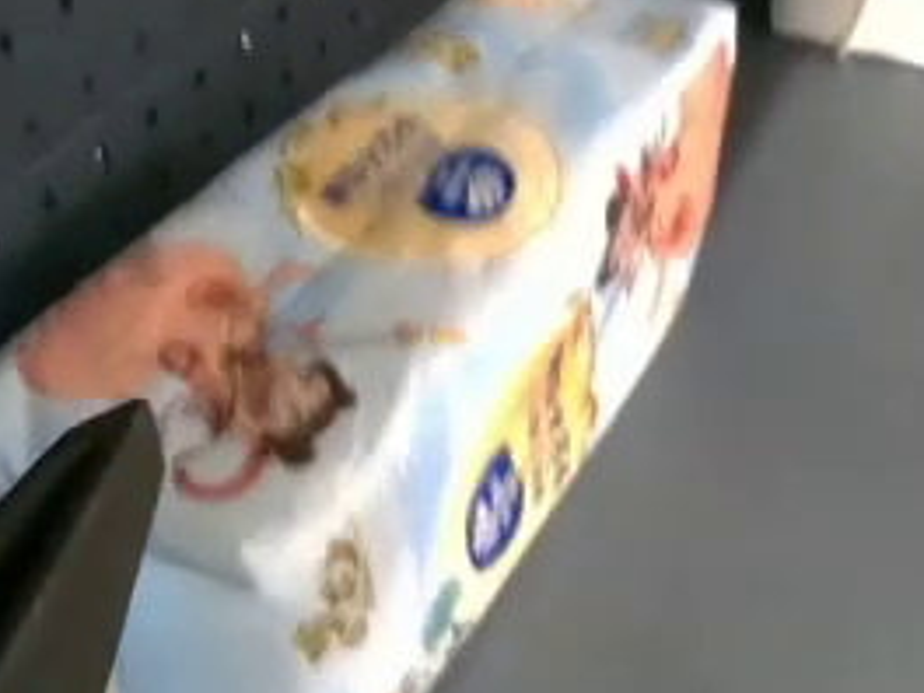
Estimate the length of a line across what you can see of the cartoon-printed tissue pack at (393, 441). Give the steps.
Real size ≈ 11.1 cm
Edges: (192, 200), (506, 576)
Size in the image = √((506 - 192)² + (576 - 200)²) = 490 px
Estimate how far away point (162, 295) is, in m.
0.219
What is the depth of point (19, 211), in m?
0.324
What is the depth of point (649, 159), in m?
0.268
